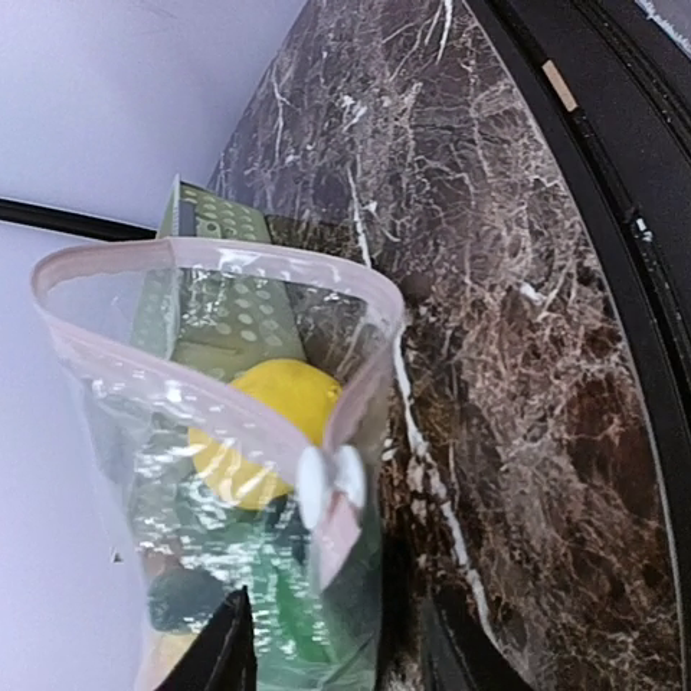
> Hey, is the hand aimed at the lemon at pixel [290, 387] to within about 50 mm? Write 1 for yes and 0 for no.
1
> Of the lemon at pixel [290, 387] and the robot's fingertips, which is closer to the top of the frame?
the lemon at pixel [290, 387]
